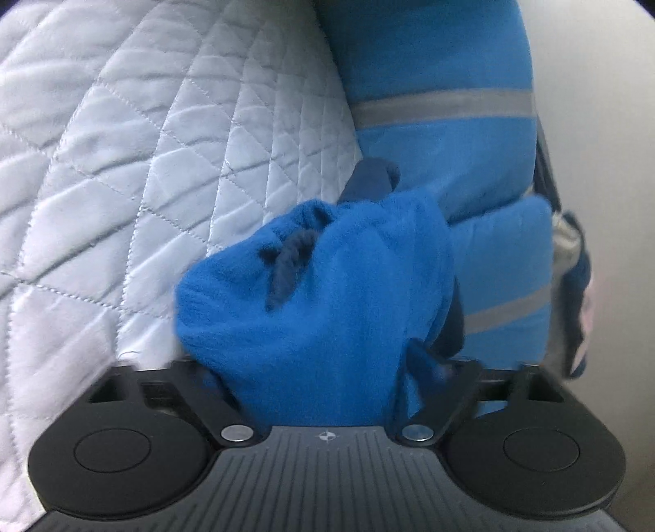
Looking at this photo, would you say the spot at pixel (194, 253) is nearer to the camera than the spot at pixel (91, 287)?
No
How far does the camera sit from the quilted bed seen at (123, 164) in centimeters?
8.8 centimeters
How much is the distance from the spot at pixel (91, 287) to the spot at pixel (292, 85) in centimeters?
23.3 centimeters
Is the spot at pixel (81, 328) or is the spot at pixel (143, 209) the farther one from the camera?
The spot at pixel (143, 209)
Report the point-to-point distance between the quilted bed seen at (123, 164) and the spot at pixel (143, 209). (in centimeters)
2.0 centimeters
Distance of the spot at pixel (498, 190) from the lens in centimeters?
40.6 centimeters
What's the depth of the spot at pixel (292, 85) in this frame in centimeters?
22.8 centimeters
